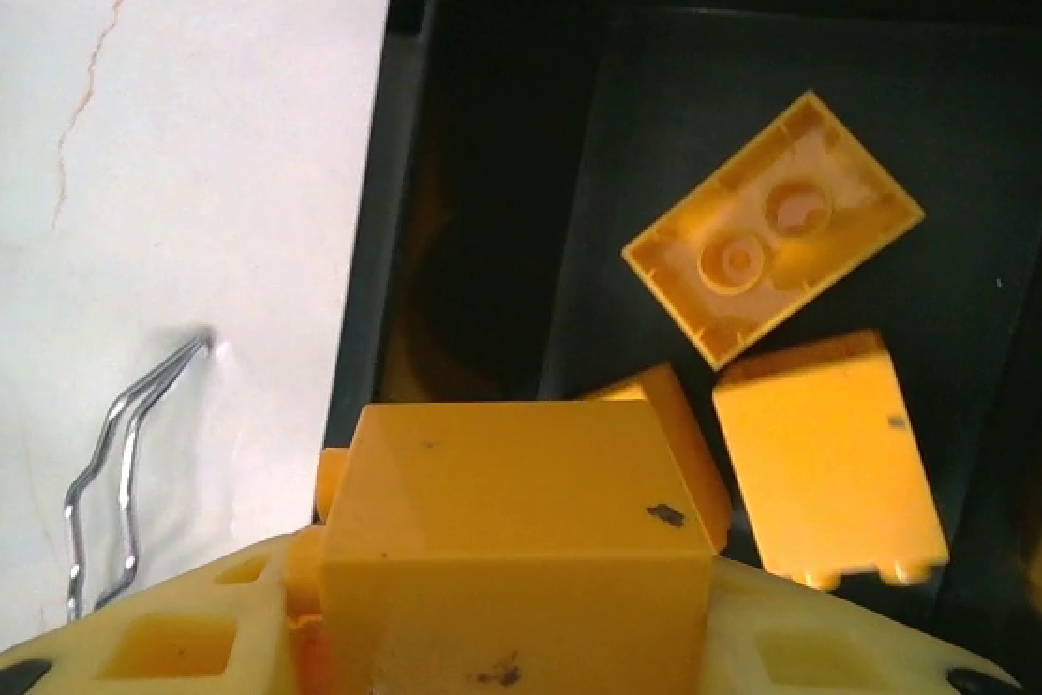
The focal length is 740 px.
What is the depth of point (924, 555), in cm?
13.0
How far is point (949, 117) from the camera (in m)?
0.150
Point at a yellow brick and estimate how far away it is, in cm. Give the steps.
Position in the image: (518, 564)
Opposite edges: (323, 587), (707, 584)
Apparent size = √((707 − 323)² + (587 − 584)²) = 384 px
True size ≈ 3.4 cm
Depth = focal length × true size ÷ apparent size = 740 × 3.4 ÷ 384 = 6.6 cm
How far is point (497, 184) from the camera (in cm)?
14.7
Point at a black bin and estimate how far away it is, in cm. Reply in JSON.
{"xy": [596, 30], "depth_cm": 17.4}
